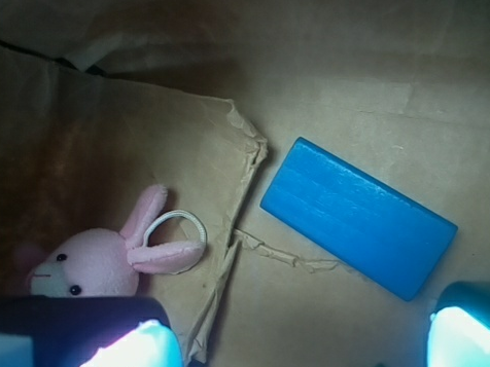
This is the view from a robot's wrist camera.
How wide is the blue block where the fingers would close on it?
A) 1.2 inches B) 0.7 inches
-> A
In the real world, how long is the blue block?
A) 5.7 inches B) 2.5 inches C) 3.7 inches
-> B
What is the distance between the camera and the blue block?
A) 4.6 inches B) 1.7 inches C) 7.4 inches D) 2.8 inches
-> A
